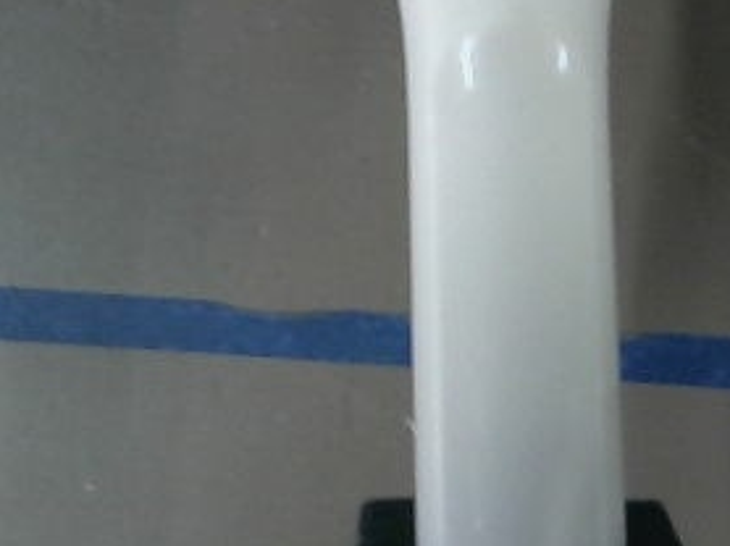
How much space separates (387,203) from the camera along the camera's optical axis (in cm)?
21.8

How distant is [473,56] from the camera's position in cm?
11.4

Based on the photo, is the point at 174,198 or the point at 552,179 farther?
the point at 174,198

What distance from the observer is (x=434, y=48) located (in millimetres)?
117

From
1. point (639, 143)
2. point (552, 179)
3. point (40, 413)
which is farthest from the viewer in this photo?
point (40, 413)

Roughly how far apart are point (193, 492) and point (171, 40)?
8.5 centimetres

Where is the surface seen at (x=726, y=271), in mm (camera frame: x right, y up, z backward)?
(65, 0, -218)

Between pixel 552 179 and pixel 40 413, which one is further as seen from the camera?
pixel 40 413

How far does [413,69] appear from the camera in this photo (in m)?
0.122

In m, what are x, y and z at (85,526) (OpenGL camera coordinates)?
(-0.052, -0.047, -0.238)

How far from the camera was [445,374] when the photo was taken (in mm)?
120

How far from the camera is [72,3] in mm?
211

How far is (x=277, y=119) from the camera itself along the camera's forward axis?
215 mm

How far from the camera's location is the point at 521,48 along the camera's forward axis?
11.4 centimetres

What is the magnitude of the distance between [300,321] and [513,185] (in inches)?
4.49

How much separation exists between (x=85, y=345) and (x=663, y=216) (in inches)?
4.23

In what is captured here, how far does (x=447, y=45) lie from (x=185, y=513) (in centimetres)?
14.4

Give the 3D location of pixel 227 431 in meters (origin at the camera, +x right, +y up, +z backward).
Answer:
(-0.025, -0.029, -0.232)

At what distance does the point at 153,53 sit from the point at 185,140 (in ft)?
0.053

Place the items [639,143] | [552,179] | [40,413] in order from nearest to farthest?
1. [552,179]
2. [639,143]
3. [40,413]

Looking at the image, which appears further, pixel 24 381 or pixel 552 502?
pixel 24 381

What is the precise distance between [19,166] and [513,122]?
129 mm

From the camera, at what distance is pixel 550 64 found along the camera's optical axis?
114mm
